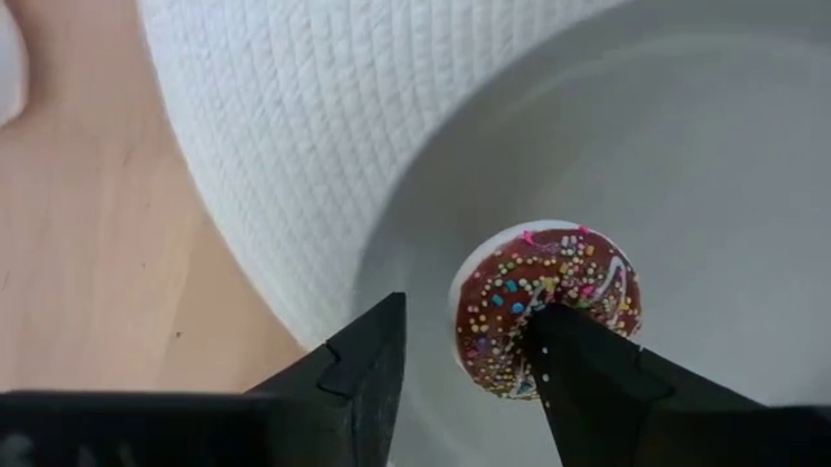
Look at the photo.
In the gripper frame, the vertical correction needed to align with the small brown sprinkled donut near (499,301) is 1 cm up.
